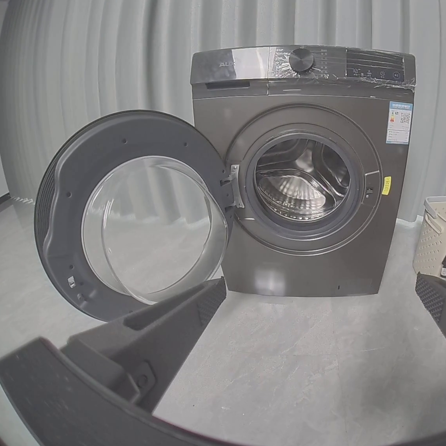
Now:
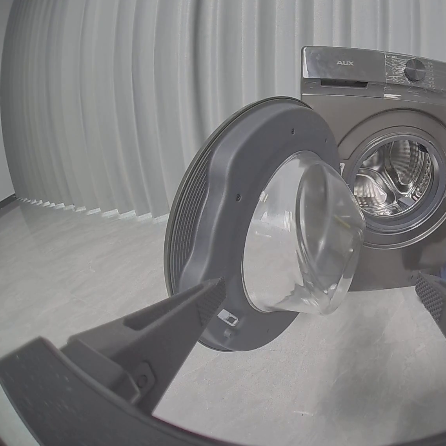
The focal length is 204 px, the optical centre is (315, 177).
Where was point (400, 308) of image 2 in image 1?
[324, 319]
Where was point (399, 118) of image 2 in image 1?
[291, 115]
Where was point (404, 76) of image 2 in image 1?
[289, 68]
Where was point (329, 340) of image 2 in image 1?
[238, 342]
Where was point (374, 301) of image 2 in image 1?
[297, 309]
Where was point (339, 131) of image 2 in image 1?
[224, 132]
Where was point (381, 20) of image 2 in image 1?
[324, 15]
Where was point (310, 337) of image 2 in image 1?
[222, 337]
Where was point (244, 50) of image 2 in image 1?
[189, 57]
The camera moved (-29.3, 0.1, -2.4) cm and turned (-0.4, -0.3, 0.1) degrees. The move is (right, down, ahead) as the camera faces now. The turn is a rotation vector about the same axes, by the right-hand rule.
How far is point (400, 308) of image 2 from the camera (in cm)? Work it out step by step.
Same point in image 1: (324, 319)
Lens distortion: too large to triangulate
Depth by eye ~ 66.7 cm
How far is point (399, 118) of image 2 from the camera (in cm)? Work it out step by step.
Same point in image 1: (291, 115)
Lens distortion: too large to triangulate
Depth by eye ~ 53.3 cm
